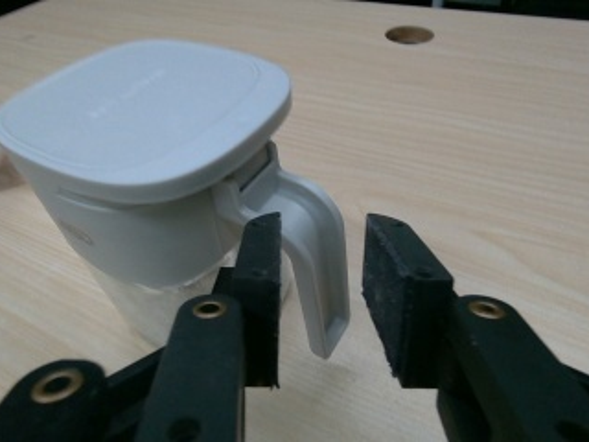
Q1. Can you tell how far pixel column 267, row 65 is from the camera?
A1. 13.5 cm, roughly.

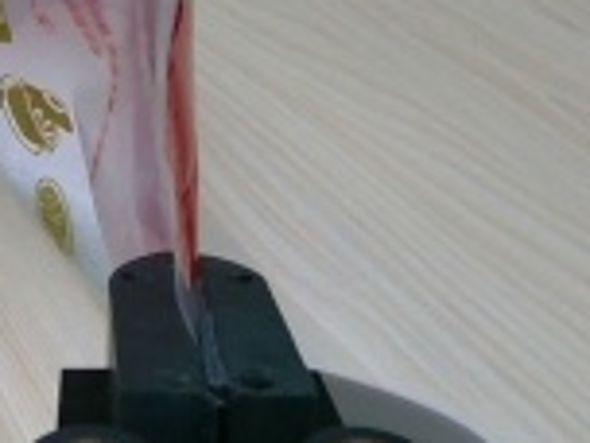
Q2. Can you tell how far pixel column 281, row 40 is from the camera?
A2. 45.1 cm, roughly.

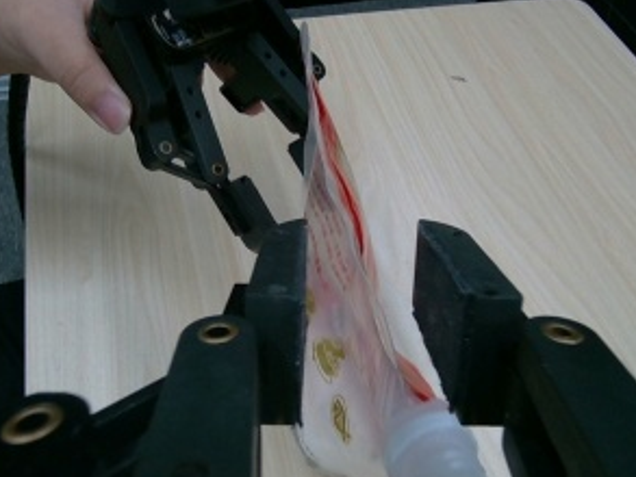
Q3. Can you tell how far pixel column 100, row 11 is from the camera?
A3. 17.4 cm, roughly.

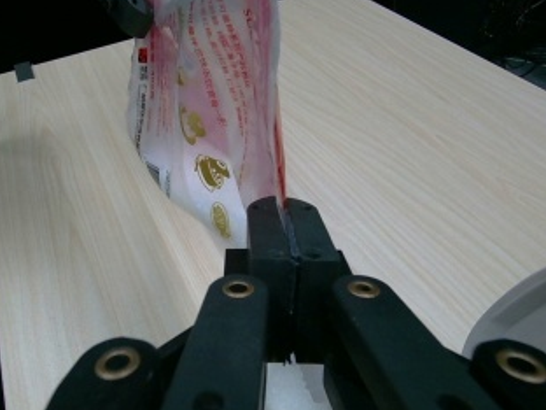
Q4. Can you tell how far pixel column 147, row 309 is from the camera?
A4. 27.2 cm, roughly.

